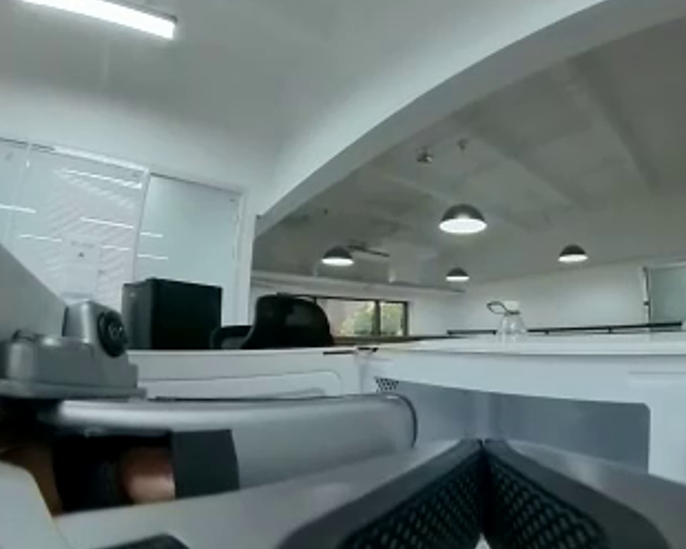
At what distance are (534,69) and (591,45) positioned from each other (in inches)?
10.74

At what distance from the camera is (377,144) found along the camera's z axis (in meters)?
2.035

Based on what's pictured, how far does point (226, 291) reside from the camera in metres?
3.399

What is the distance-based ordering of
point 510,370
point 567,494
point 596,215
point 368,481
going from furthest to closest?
point 596,215 → point 510,370 → point 368,481 → point 567,494

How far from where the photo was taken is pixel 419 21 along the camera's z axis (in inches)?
67.75

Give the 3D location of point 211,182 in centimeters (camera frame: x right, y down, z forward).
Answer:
(-128.2, -84.9, 335.5)

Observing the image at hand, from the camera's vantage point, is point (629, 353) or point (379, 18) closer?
point (629, 353)

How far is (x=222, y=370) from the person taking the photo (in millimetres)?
311

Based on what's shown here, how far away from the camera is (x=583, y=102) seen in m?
2.323

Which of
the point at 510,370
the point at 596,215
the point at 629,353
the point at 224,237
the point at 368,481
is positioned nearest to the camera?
the point at 368,481

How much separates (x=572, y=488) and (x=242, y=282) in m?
3.544

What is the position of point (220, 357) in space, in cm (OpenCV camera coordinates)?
(-11.1, 7.1, 31.2)

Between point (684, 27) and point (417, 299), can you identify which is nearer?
point (684, 27)

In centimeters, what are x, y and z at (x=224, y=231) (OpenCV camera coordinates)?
(-114.8, -40.6, 343.8)

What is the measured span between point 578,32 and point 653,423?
1434 mm

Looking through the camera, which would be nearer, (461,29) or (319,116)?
(461,29)

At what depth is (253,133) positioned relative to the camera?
3577 mm

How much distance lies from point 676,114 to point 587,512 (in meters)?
3.765

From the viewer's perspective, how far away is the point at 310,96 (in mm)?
2965

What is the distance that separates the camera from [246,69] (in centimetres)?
313.3

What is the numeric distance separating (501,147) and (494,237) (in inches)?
79.68

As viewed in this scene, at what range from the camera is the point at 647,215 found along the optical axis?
331.9 cm

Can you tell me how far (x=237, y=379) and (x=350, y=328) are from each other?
5.317 meters
